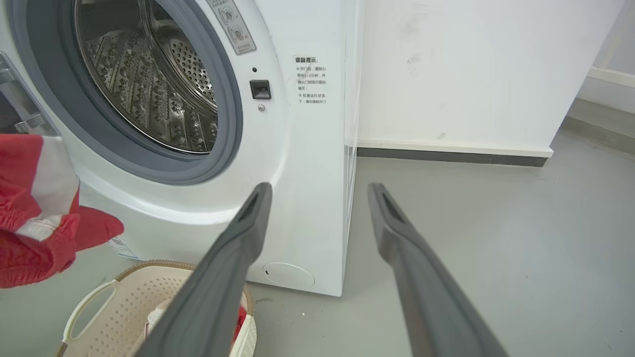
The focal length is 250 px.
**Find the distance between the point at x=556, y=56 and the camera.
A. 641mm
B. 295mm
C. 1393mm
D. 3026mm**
A

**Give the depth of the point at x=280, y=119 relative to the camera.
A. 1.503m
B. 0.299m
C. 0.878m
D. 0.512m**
B

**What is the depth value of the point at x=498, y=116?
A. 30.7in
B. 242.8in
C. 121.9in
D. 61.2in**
A

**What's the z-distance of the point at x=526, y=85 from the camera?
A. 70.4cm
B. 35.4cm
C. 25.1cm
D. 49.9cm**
A

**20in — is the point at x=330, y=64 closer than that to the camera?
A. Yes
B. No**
A

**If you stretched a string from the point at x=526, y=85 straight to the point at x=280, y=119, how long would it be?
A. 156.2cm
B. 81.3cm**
B

